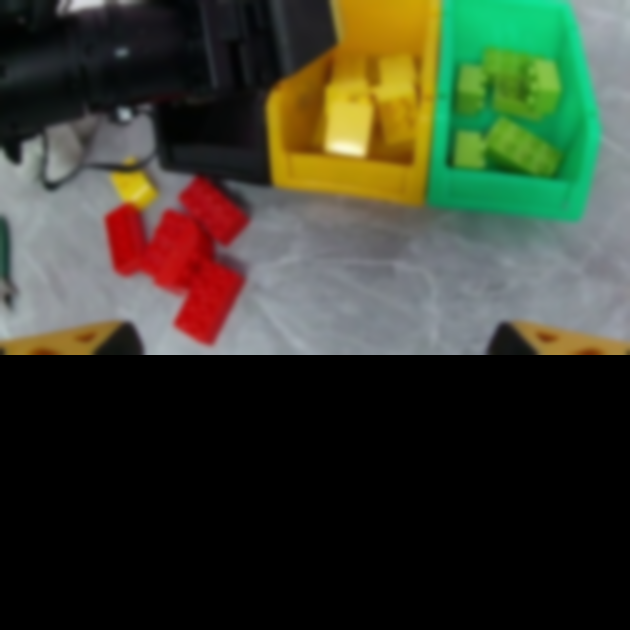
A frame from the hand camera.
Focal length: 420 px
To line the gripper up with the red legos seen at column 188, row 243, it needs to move 100 mm left.
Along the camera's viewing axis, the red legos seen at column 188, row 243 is 317 mm out.
